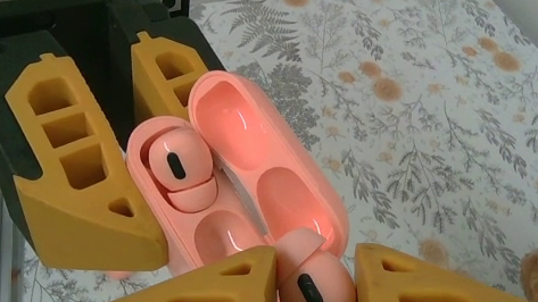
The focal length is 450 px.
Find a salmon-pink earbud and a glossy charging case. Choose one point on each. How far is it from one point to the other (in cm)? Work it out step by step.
Salmon-pink earbud: pixel (180, 157), depth ≈ 11.1 cm
Glossy charging case: pixel (265, 168), depth ≈ 11.5 cm
Offset across the image ≈ 2.1 cm
Depth offset = 11.5 − 11.1 = 0.4 cm
Total distance = √(offset across the image² + depth offset²) = √(2.1² + 0.4²) = 2.1 cm
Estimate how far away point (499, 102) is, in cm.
60.7
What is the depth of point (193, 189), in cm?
11.5
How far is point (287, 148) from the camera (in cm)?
11.2
